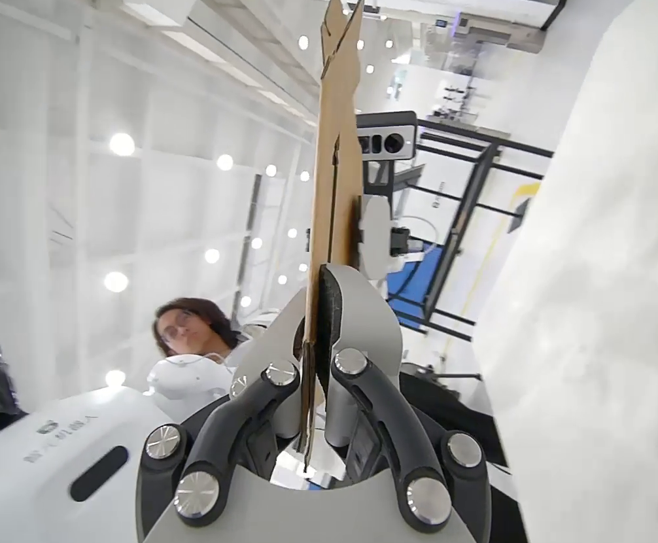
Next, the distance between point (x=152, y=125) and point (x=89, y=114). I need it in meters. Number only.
0.59
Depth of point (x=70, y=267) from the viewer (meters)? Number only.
2.74
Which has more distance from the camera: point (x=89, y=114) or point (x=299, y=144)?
point (x=299, y=144)
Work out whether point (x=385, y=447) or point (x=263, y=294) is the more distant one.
point (x=263, y=294)
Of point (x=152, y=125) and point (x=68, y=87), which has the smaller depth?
point (x=68, y=87)
